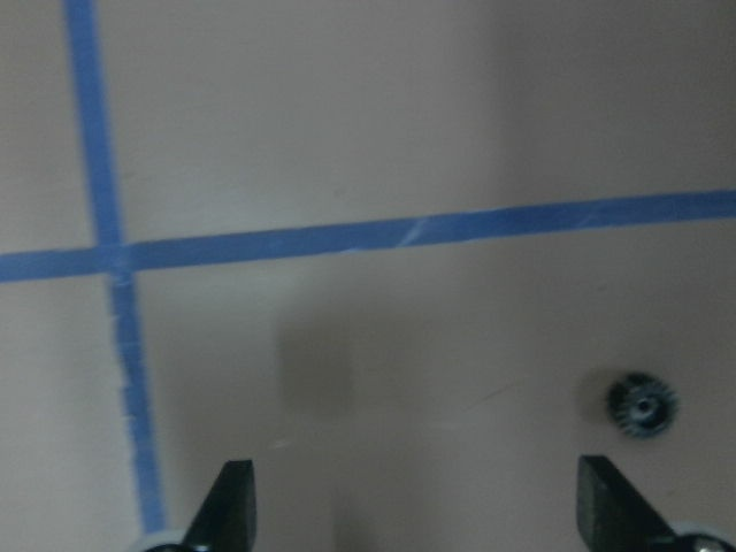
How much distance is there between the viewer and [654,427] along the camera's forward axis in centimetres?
19.3

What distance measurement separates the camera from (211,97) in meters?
0.17

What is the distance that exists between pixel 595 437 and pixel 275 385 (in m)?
0.12

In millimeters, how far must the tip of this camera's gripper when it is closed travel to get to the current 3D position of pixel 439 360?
42

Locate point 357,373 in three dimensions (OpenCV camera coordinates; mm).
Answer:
(-6, 35, 188)

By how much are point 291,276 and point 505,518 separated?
12.0 cm

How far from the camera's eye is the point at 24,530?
0.639 feet

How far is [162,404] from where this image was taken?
0.623 feet

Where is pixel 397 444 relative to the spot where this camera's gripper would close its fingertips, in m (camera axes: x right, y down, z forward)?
(-0.003, 0.003, 0.033)

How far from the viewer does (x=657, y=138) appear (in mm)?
178

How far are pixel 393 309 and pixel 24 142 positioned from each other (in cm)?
13.4

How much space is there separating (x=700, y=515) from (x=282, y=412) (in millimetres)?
163

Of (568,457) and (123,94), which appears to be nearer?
(123,94)

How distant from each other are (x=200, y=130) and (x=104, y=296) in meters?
0.07

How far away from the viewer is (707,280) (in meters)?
0.19

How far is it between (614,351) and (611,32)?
0.11 m

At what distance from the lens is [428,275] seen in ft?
0.60

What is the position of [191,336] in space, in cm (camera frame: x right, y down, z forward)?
(-6.3, 2.1, 18.6)

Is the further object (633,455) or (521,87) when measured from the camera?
(633,455)

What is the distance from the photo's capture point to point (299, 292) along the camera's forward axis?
0.605 feet

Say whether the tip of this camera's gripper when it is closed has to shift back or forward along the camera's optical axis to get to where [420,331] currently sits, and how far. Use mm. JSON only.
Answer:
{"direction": "forward", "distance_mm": 26}

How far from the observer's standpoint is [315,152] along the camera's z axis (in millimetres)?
176

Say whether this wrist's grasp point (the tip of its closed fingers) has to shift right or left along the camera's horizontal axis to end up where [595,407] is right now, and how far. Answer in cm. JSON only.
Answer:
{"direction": "right", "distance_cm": 6.8}

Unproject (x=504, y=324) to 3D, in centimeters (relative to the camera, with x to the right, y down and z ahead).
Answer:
(4.6, 1.7, 18.7)
